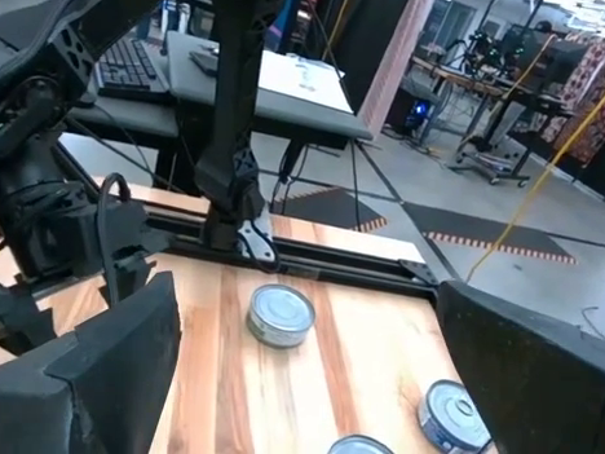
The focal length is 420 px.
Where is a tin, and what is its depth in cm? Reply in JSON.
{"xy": [283, 313], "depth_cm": 53.7}
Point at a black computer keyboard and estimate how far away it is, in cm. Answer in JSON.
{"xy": [128, 78], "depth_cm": 91.0}
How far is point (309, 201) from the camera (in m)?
2.96
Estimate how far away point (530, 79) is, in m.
4.25
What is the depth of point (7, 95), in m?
0.28
